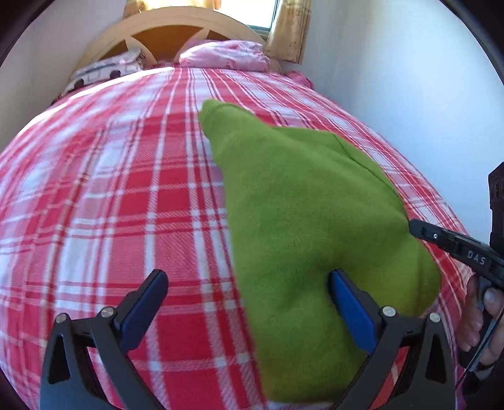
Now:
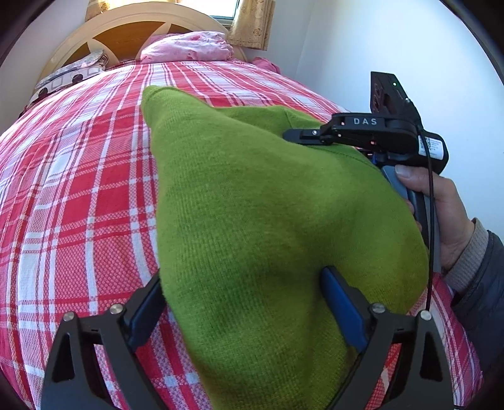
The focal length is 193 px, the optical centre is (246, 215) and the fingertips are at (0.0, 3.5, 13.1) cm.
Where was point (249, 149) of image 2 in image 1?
[311, 170]
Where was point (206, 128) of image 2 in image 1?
[275, 150]
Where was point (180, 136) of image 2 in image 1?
[251, 153]
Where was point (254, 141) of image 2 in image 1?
[314, 163]
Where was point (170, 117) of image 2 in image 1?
[237, 134]
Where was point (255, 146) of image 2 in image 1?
[315, 168]
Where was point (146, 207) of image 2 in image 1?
[206, 209]
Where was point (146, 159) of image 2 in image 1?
[203, 167]
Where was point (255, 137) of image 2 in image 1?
[314, 160]
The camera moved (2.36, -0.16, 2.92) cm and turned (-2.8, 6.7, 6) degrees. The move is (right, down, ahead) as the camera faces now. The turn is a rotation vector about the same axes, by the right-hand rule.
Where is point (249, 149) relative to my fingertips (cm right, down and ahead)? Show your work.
Same point in image 1: (311, 170)
Lens distortion: too large to triangulate
Estimated depth ~ 11.1 cm
Right of the camera ~ 0.2 cm
Down from the camera ~ -4.0 cm
Offset = (right, down, depth) - fingertips = (0.2, -4.0, 11.1) - (0.0, 3.5, 13.1) = (0.2, -7.5, -2.0) cm
Is that point where the fingertips would close? no
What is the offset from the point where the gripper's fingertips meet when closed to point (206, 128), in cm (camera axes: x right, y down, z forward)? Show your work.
Same point in image 1: (275, 150)
Lens distortion: too large to triangulate
Estimated depth ~ 11.3 cm
Right of the camera ~ -2.6 cm
Down from the camera ~ -5.5 cm
Offset = (right, down, depth) - fingertips = (-2.6, -5.5, 11.3) - (0.0, 3.5, 13.1) = (-2.6, -9.0, -1.8) cm
Is that point where the fingertips would close? no
